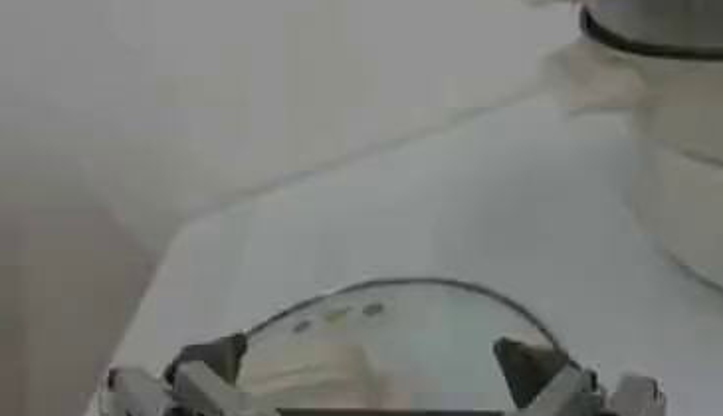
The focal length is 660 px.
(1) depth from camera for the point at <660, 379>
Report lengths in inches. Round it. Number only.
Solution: 13
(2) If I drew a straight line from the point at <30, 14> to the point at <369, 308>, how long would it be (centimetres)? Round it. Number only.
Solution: 48
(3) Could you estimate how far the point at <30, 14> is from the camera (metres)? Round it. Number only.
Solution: 0.65
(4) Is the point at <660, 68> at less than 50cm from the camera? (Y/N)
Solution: Y.
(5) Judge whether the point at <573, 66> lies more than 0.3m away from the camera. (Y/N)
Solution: Y.
